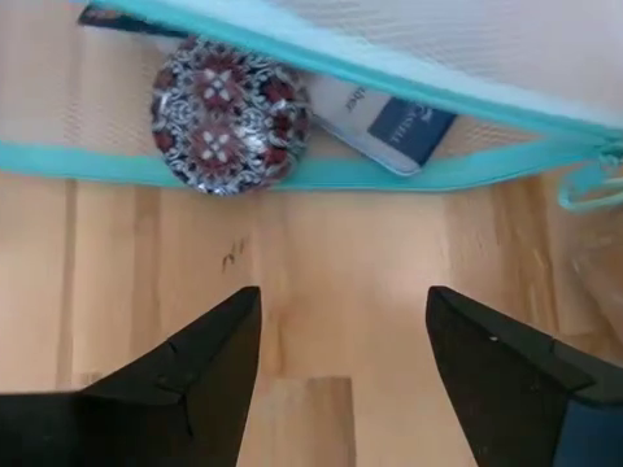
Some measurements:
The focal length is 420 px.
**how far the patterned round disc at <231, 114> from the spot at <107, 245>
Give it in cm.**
I'd say 9.6 centimeters.

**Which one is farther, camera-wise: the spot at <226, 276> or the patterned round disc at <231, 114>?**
It's the spot at <226, 276>.

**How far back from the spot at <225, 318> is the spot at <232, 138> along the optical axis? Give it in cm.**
The spot at <232, 138> is 8.1 centimeters farther back.

